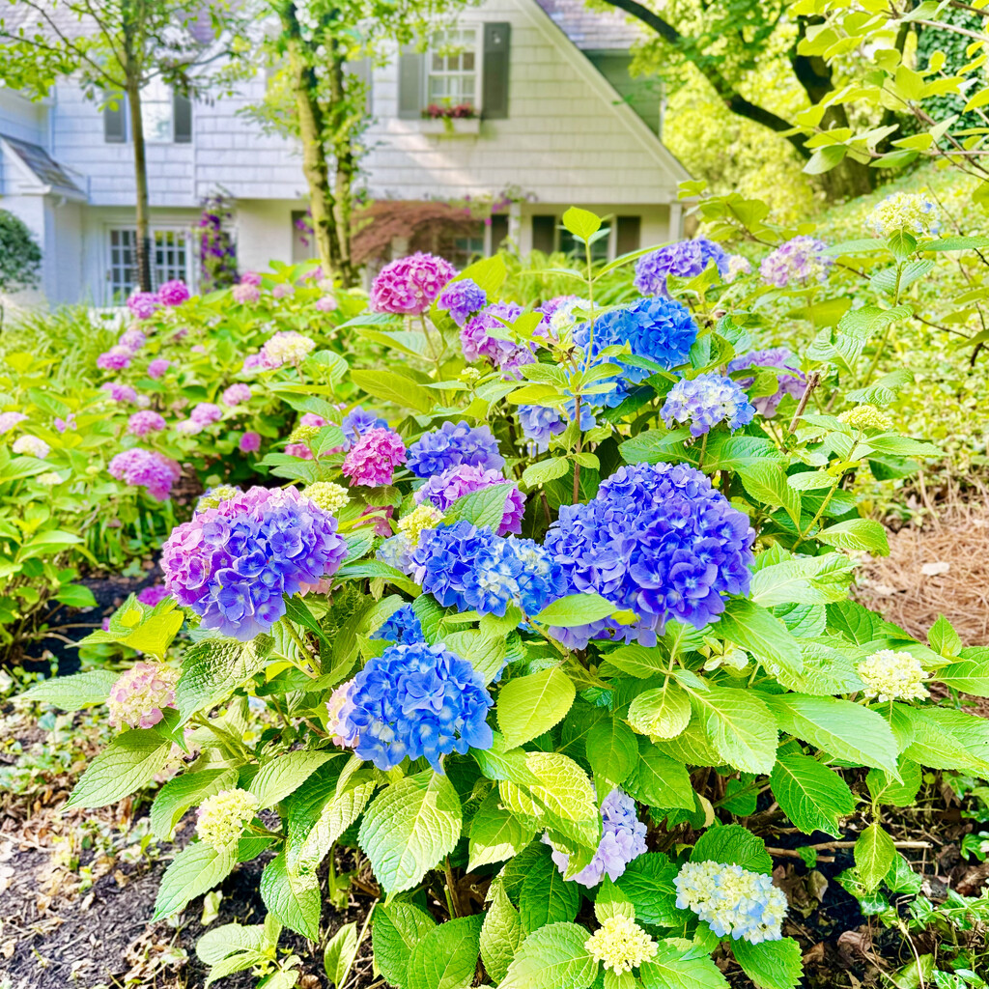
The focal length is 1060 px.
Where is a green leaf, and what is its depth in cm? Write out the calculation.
Pixel: (410, 829)
Opposite edges: (380, 882), (442, 776)
Size in pixels = sqrt((442 - 380)^2 + (882 - 776)^2) = 123 px
Physical size: about 12.4 cm
Depth = focal length * physical size / size in pixels = 1060 * 12.4 / 123 = 106.9 cm
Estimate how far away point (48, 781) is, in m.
1.511
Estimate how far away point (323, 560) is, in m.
1.117
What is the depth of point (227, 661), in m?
1.132
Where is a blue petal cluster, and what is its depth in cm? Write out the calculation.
Pixel: (653, 551)
Opposite edges: (564, 571), (749, 529)
Size in pixels = sqrt((749 - 564)^2 + (571 - 529)^2) = 190 px
Physical size: about 19.2 cm
Depth = focal length * physical size / size in pixels = 1060 * 19.2 / 190 = 107.1 cm
